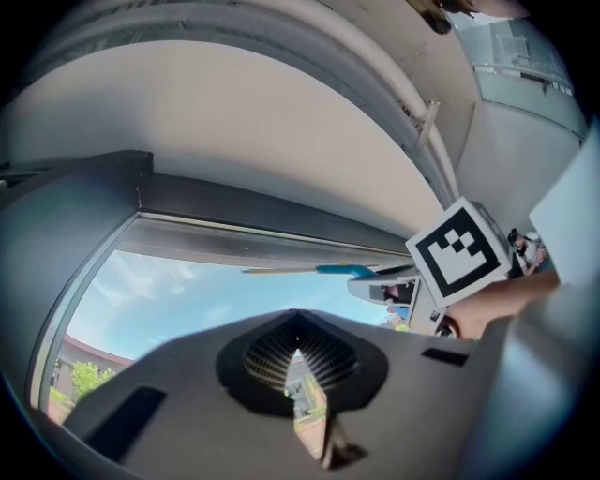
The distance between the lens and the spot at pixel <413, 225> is 659 mm.
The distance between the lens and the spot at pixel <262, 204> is 326 mm.
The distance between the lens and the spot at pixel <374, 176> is 395 mm.
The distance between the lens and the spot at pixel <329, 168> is 341 mm.
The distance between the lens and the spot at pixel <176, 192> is 229 mm.
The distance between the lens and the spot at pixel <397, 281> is 127 mm.
